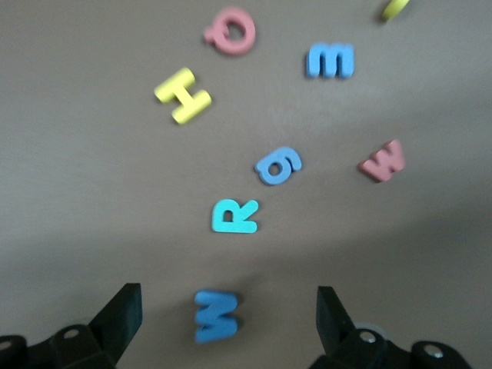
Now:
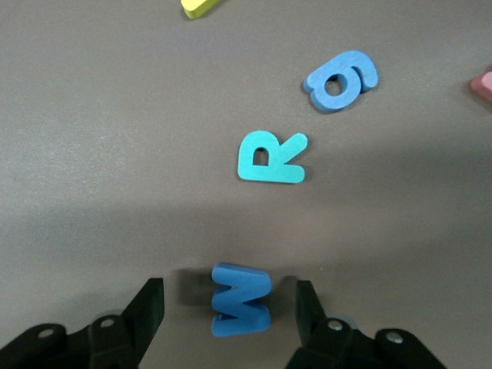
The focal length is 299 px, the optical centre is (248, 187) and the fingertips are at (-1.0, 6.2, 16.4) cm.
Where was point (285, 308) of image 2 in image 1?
[247, 319]
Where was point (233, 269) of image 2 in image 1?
[210, 293]
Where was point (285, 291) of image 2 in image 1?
[246, 307]
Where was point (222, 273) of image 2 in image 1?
[202, 296]
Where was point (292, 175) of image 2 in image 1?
[249, 228]
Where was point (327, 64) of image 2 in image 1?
[269, 155]
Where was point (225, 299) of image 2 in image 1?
[204, 315]
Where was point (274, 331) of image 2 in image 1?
[239, 336]
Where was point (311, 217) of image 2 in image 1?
[263, 254]
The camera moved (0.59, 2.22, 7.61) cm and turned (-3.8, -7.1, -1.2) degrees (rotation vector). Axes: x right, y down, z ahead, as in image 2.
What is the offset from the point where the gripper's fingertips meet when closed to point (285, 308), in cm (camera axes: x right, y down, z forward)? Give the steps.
In image 1: (247, 319)
Lens distortion: small
Corrected for the turn = (247, 319) rotated by (3.8, 7.1, 1.2) degrees = (281, 297)
Disparity in y = 297 - 308 = -11 px
Pixels from centre = 297 - 187 = 110 px
Depth = (focal length * move down - pixels from centre * move ahead) / disparity = (299 * 2.22 - 110 * 7.61) / (-11) = (663.78 - 837.1) / (-11) = -173.32 / (-11) = 15.8 cm
Right of the camera = (x - centre x) * depth / focal length = (285 - 248) * 15.8 / 299 = 2.0 cm
Down from the camera = (y - centre y) * depth / focal length = (308 - 187) * 15.8 / 299 = 6.4 cm
Offset = (right, down, depth) - fingertips = (2.0, 6.4, 15.8) - (-1.0, 6.2, 16.4) = (3.0, 0.2, -0.6) cm
If I closed now, would that point be between the fingertips? maybe
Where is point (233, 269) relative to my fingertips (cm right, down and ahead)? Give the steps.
In image 1: (210, 293)
Lens distortion: small
Corrected for the turn = (210, 293) rotated by (3.8, 7.1, 1.2) degrees = (246, 270)
Disparity in x = 246 - 233 = 13 px
Pixels from centre = 246 - 248 = -2 px
Depth = (focal length * move right - pixels from centre * move ahead) / disparity = (299 * 0.59 - (-2) * 7.61) / 13 = (176.41 - (-15.22)) / 13 = 191.63 / 13 = 14.7 cm
Right of the camera = (x - centre x) * depth / focal length = (233 - 248) * 14.7 / 299 = -0.7 cm
Down from the camera = (y - centre y) * depth / focal length = (269 - 187) * 14.7 / 299 = 4.0 cm
Offset = (right, down, depth) - fingertips = (-0.7, 4.0, 14.7) - (-1.0, 6.2, 16.4) = (0.3, -2.2, -1.7) cm
If I closed now, would that point be between the fingertips? no
